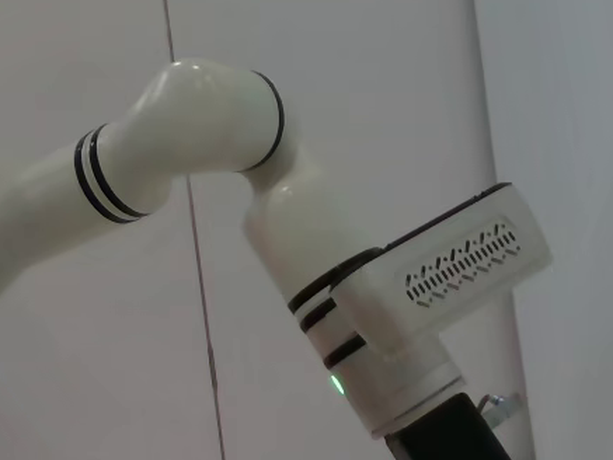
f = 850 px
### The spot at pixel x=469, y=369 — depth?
106.7 cm

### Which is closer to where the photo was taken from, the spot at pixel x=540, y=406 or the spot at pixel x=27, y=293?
The spot at pixel x=27, y=293

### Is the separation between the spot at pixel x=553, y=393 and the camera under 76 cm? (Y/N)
N

